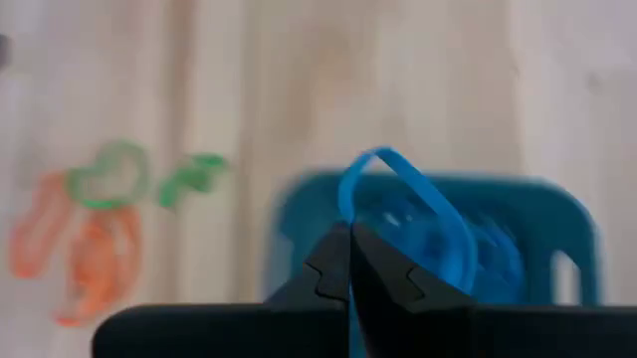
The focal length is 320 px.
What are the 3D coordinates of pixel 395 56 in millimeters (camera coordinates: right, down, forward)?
(56, -91, 234)

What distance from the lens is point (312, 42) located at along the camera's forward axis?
0.242m

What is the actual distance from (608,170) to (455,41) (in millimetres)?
133

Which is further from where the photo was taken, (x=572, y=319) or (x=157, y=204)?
(x=157, y=204)

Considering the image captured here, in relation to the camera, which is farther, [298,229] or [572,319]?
[298,229]

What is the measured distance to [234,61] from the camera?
0.804 ft

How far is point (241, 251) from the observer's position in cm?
22.3

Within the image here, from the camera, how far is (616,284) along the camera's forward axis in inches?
7.82

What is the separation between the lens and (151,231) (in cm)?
23.0

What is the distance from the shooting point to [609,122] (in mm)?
214

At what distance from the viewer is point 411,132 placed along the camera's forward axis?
0.737 feet

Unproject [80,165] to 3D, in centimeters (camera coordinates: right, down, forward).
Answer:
(-18.1, -1.1, 24.3)

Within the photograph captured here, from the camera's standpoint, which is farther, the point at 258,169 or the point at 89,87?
the point at 89,87

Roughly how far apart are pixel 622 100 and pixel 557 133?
48mm

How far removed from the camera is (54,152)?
0.247m

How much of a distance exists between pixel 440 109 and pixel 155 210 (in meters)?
0.215

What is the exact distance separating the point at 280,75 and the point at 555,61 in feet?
0.641
